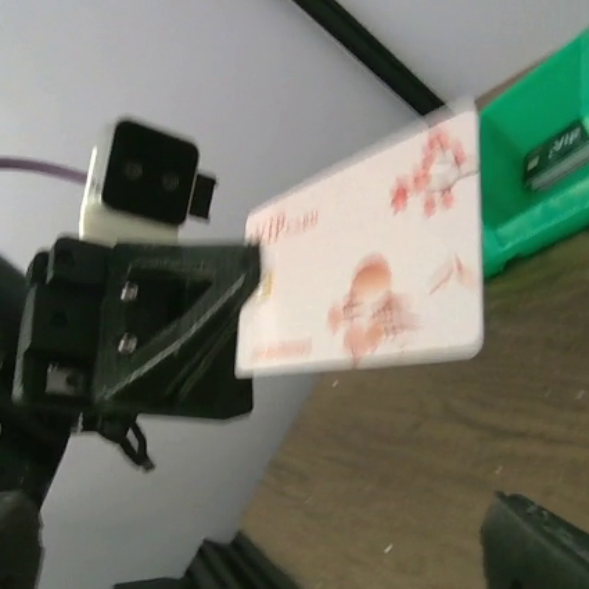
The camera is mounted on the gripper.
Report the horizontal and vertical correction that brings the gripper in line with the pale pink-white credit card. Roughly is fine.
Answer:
right: 3 cm, up: 3 cm
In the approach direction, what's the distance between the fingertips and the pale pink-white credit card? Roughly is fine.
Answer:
about 5 cm
